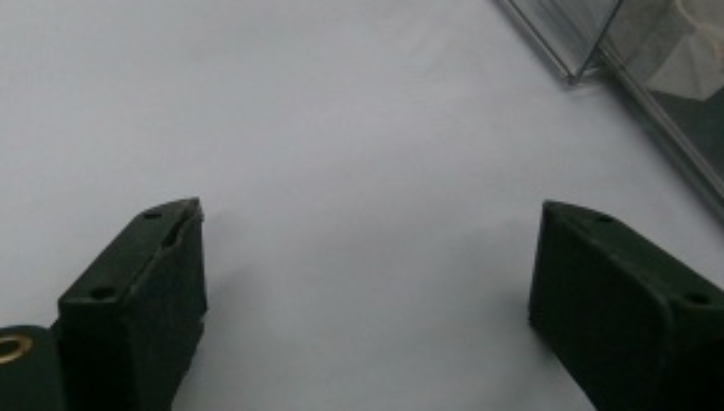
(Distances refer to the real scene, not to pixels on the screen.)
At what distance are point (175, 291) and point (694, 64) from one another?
107 mm

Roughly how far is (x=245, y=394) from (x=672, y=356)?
0.222 ft

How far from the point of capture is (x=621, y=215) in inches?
4.84

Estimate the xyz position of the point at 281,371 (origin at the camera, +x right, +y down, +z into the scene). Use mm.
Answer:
(-15, 31, 101)

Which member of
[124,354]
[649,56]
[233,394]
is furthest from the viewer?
[649,56]

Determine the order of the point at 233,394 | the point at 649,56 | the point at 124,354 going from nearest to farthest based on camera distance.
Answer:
1. the point at 124,354
2. the point at 233,394
3. the point at 649,56

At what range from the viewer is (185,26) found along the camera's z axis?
145 millimetres

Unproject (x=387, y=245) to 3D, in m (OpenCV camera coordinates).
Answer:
(0.005, 0.008, 0.116)

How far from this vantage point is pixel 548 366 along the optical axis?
105 mm

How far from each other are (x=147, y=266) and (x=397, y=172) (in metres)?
0.07

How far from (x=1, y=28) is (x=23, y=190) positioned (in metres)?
0.06

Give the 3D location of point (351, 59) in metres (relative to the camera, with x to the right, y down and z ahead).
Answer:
(-0.003, -0.038, 0.142)

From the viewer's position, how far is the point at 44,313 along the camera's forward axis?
0.10m

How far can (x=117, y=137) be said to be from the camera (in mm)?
126

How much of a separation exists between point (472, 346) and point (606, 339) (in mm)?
32

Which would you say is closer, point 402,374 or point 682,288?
point 682,288

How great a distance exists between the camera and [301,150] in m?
0.13

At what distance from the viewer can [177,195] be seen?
119 mm

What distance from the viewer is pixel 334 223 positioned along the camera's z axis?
118mm

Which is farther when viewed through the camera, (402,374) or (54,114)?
(54,114)

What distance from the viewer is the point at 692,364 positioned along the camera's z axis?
0.224 ft

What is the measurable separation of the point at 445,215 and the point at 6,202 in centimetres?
9.7
